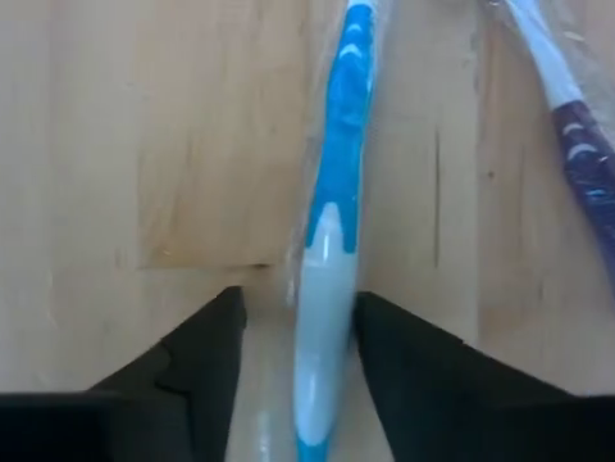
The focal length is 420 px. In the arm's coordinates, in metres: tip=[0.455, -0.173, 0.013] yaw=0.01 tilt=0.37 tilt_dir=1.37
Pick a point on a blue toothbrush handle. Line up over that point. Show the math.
Blue toothbrush handle: pixel (333, 244)
Where the gripper would land: (299, 307)
Offset right in the picture ≈ 0.003 m
Offset up in the picture ≈ 0.017 m
Picture right, in the arm's axes = (cos(yaw), sin(yaw)) = (cos(0.01), sin(0.01)) = (1.000, 0.010)
Picture up, in the arm's axes = (-sin(yaw), cos(yaw)) = (-0.010, 1.000)
Move = offset right · picture right + offset up · picture up = 0.003 · (1.000, 0.010) + 0.017 · (-0.010, 1.000) = (0.003, 0.017) m
New position = tip + move = (0.455, -0.173) + (0.003, 0.017) = (0.458, -0.156) m
Distance to move = √(0.003² + 0.017²) = 0.017 m
Already lined up (within 0.02 m)? 0.017 < 0.02, so yes
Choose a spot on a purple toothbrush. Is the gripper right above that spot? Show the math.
Purple toothbrush: pixel (593, 193)
Where the gripper would land: (299, 307)
Offset right in the picture ≈ 0.063 m
Offset up in the picture ≈ 0.028 m
Picture right, in the arm's axes = (cos(yaw), sin(yaw)) = (cos(0.01), sin(0.01)) = (1.000, 0.010)
Picture up, in the arm's axes = (-sin(yaw), cos(yaw)) = (-0.010, 1.000)
Move = offset right · picture right + offset up · picture up = 0.063 · (1.000, 0.010) + 0.028 · (-0.010, 1.000) = (0.063, 0.029) m
New position = tip + move = (0.455, -0.173) + (0.063, 0.029) = (0.518, -0.144) m
Distance to move = √(0.063² + 0.029²) = 0.069 m
Lined up (within 0.02 m)? 0.069 ≥ 0.02, so no
